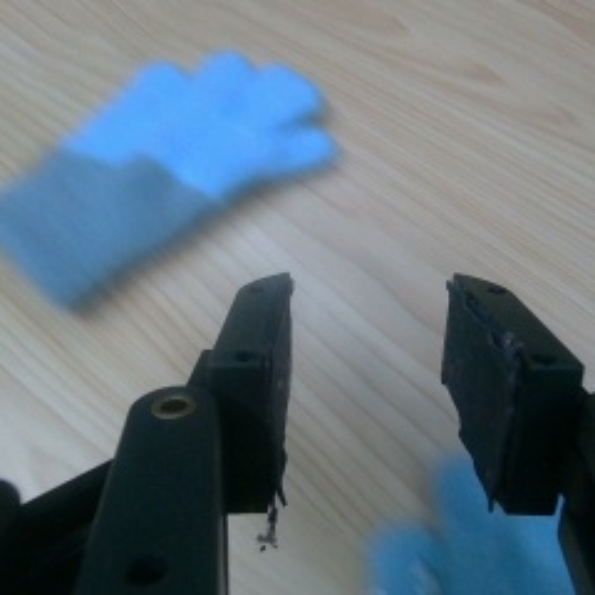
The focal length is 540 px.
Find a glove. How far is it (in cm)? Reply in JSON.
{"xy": [214, 132], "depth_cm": 20.3}
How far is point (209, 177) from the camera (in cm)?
19.4
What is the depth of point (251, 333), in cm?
8.0
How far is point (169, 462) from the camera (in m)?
0.060
